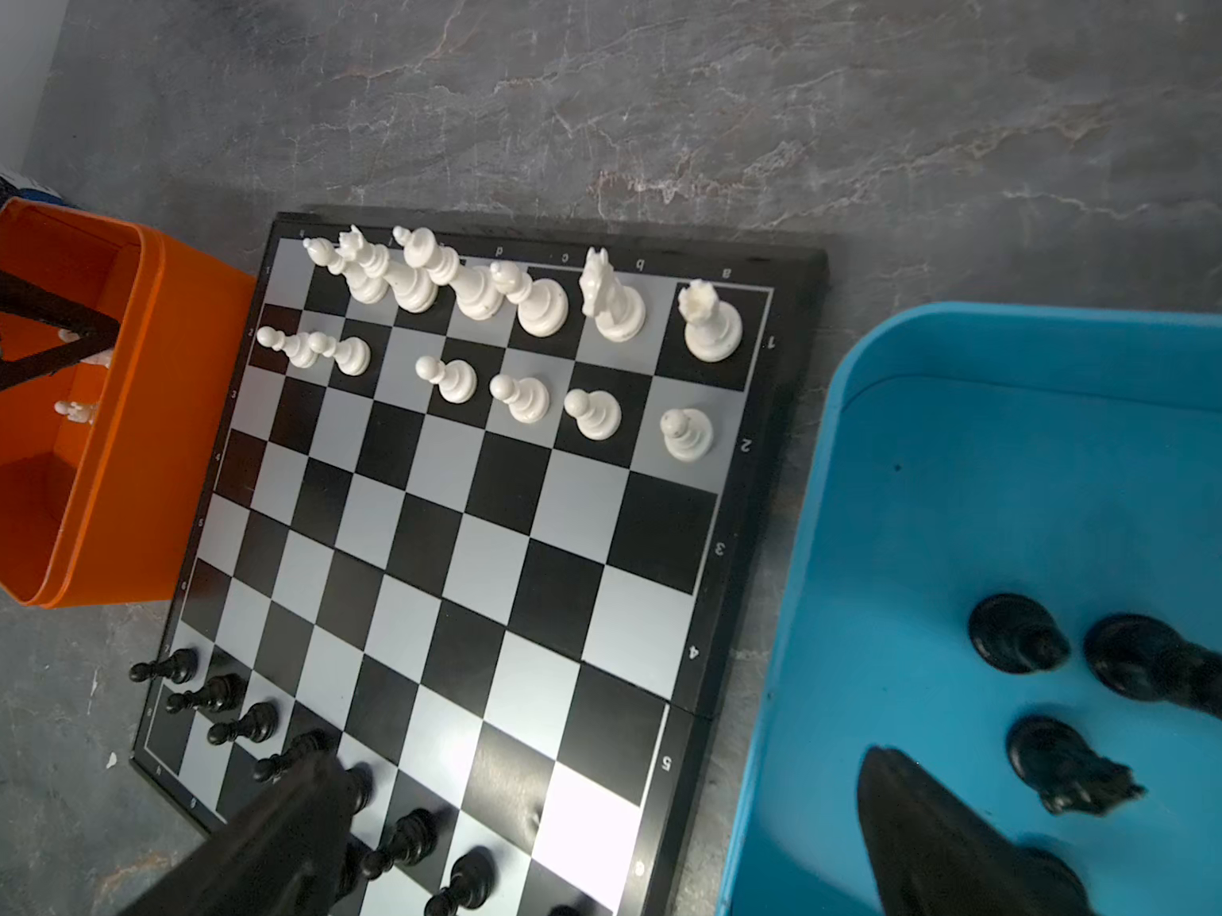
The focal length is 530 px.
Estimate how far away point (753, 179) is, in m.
0.194
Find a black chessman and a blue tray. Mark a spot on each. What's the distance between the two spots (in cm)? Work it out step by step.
Black chessman: at (1081, 782), depth ≈ 11.7 cm
Blue tray: at (1096, 461), depth ≈ 14.3 cm
Offset across the image ≈ 7.2 cm
Depth offset = 14.3 - 11.7 = 2.6 cm
Total distance = √(offset across the image² + depth offset²) = √(7.2² + 2.6²) = 7.7 cm
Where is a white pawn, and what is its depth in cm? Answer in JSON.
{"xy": [525, 394], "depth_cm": 19.1}
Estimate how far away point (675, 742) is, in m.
0.166
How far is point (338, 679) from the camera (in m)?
0.224
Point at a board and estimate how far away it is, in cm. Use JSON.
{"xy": [461, 580], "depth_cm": 20.5}
